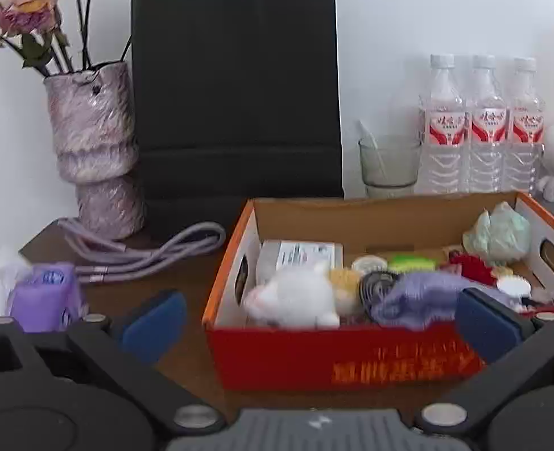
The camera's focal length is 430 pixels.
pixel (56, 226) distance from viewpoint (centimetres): 62.9
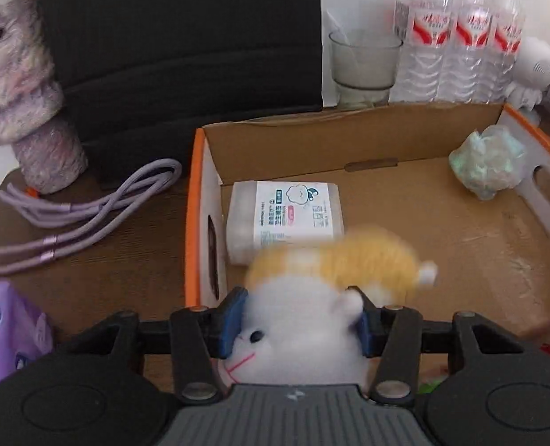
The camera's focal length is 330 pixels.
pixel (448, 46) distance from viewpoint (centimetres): 31.5
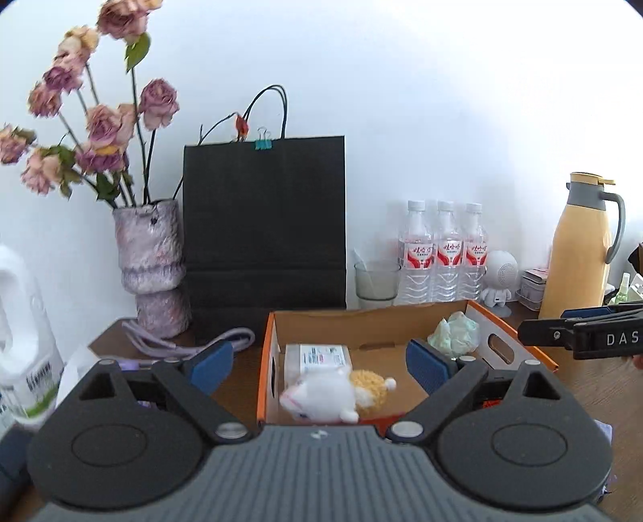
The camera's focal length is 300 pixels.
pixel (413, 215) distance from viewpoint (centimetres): 51.7
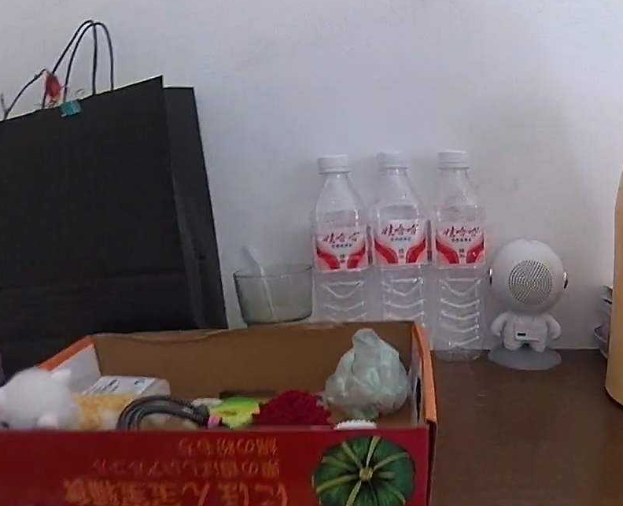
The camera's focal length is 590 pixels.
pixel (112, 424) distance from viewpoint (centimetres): 38.7
